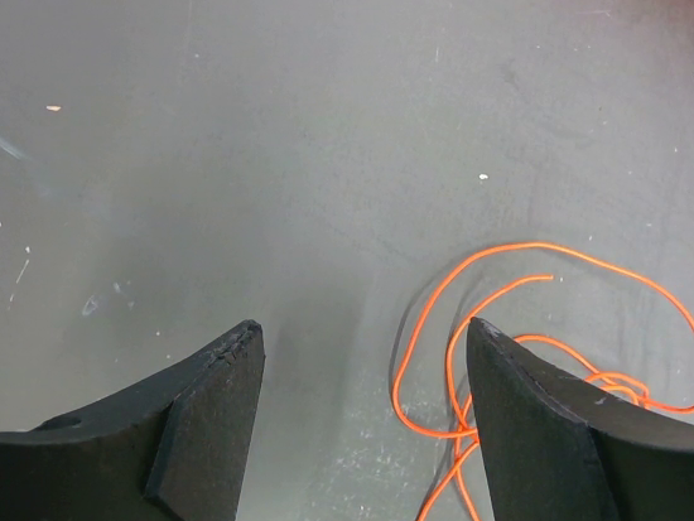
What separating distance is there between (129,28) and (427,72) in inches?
4.83

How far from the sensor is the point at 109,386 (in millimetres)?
167

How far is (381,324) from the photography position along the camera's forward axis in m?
0.20

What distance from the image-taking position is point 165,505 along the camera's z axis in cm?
7.8

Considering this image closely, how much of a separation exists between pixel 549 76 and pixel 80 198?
21.7 cm

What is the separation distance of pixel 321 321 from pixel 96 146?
102 mm

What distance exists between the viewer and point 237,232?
0.612ft

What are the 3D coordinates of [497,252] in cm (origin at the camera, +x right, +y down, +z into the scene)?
(6.7, -0.3, 21.8)

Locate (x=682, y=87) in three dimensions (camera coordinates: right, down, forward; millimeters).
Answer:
(187, -96, 268)

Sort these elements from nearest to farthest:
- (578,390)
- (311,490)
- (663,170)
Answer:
(578,390), (311,490), (663,170)

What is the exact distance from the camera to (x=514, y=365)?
0.335 feet

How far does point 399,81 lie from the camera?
216mm

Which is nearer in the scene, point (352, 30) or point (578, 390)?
point (578, 390)

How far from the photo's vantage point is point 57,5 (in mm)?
180

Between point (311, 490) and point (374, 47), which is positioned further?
point (374, 47)

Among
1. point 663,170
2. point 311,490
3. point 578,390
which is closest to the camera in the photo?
point 578,390

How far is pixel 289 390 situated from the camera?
0.602 feet

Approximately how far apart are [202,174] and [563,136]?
17.1 centimetres

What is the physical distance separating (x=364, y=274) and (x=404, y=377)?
0.04 m

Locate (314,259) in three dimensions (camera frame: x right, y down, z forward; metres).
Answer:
(-0.012, 0.000, 0.194)

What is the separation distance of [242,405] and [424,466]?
0.10m

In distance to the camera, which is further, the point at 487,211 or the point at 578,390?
the point at 487,211

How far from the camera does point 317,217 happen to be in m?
0.20
